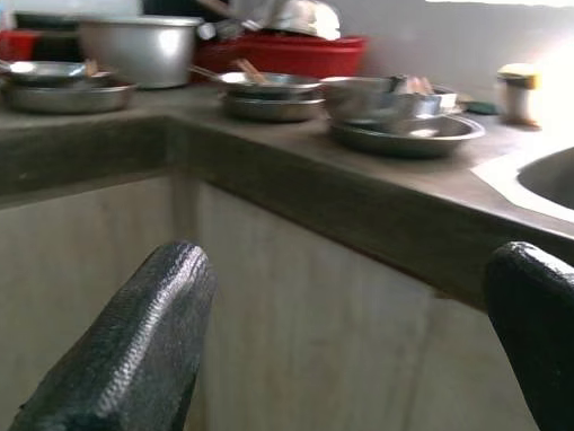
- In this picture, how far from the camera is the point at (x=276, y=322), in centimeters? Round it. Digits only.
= 64
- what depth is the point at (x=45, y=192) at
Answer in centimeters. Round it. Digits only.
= 58
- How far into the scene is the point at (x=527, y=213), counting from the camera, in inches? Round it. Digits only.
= 13
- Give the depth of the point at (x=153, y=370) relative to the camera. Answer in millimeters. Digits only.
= 66
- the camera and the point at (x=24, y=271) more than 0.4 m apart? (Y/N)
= Y
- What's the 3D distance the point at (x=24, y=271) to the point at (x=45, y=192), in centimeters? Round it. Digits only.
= 10
